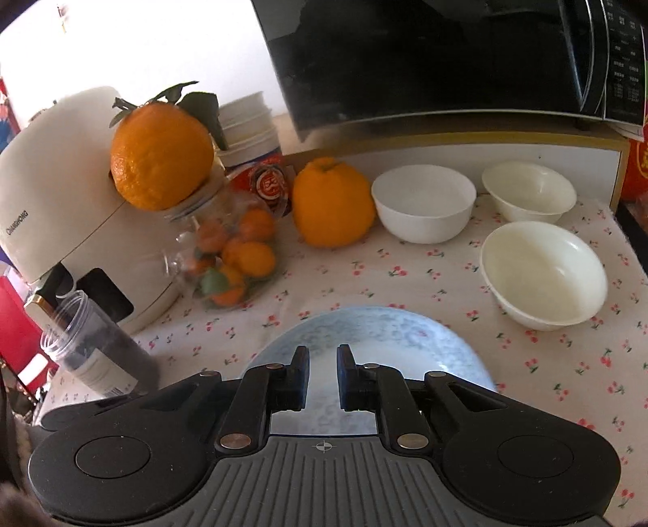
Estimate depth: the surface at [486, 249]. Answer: 22.1 cm
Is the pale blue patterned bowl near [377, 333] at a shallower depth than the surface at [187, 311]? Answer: Yes
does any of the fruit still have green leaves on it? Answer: Yes, one does
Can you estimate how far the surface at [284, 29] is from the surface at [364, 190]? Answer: 19.5 cm
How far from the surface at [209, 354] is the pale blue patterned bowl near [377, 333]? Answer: 16.5 cm
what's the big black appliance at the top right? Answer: It's a microwave oven.
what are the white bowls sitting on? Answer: A white cloth with small red flowers
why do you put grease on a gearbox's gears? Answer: It cuts friction and wear between the teeth as they mesh.
